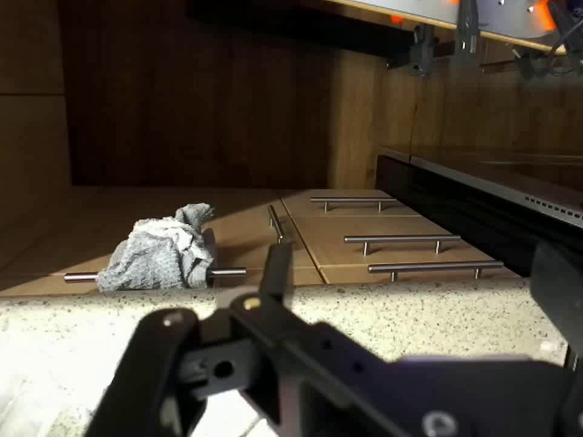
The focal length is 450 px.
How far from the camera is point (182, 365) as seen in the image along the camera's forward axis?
10.0 centimetres

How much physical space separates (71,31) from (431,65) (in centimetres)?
90.8

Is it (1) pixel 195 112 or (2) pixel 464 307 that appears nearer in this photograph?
(2) pixel 464 307

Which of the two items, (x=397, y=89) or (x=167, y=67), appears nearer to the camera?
(x=167, y=67)

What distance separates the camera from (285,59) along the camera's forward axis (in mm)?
1191

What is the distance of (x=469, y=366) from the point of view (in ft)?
0.305

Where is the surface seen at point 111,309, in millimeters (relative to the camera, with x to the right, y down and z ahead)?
(-179, 92, 465)

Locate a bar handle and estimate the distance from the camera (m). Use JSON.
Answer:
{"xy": [228, 272], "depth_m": 0.555}

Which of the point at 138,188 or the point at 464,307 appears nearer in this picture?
the point at 464,307

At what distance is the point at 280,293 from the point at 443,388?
53 mm

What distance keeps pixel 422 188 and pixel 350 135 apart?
1.079ft

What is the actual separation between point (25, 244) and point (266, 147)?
2.210 feet

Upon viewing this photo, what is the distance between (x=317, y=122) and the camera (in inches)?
49.12

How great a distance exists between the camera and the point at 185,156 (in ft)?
3.995

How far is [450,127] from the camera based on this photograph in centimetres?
131.2

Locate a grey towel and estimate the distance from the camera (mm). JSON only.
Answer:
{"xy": [154, 258], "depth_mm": 538}

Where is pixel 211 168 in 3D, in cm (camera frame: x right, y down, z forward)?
(-21.5, -13.6, 123.7)

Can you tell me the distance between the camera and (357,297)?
49.9cm

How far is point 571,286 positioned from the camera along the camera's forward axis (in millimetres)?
128
